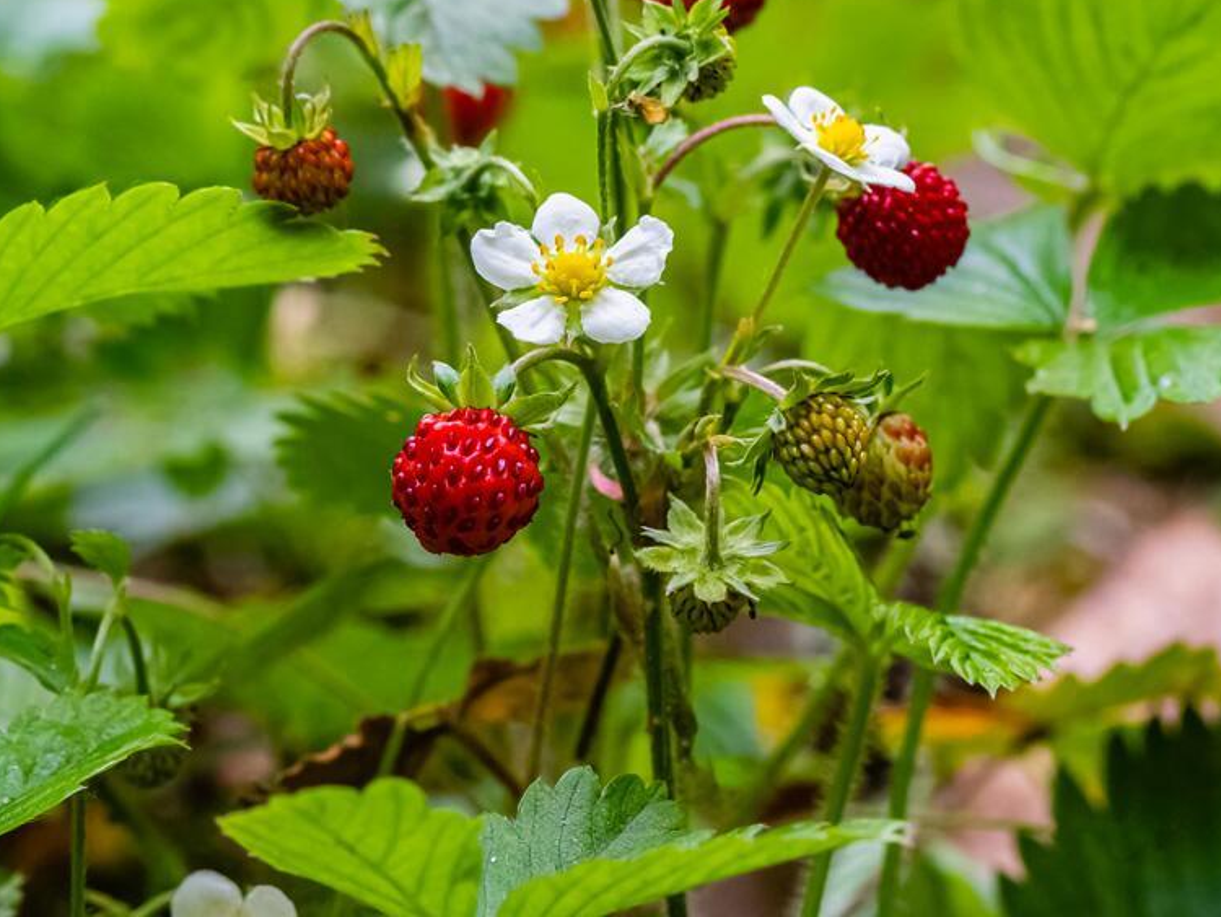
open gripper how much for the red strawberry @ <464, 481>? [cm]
1.2
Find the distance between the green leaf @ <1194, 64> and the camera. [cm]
29.7
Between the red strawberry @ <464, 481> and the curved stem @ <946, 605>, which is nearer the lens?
red strawberry
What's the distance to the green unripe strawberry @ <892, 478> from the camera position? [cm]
22.9
